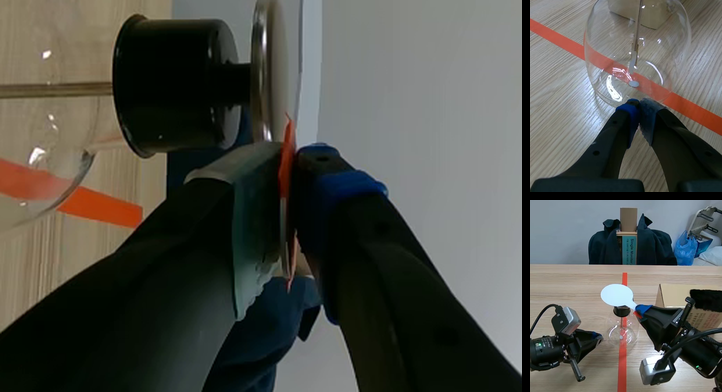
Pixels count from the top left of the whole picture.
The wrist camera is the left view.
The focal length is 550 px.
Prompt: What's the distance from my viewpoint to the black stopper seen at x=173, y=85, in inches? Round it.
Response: The depth is 5 inches.

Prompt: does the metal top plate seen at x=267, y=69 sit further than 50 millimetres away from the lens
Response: Yes.

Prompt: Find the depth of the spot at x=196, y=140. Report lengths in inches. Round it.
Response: Depth: 6 inches.

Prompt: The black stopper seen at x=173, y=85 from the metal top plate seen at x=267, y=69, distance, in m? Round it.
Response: Estimated: 0.02 metres.

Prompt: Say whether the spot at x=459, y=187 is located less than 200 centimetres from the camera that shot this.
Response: Yes.

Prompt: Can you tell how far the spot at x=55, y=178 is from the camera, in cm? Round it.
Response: Close to 17 centimetres.

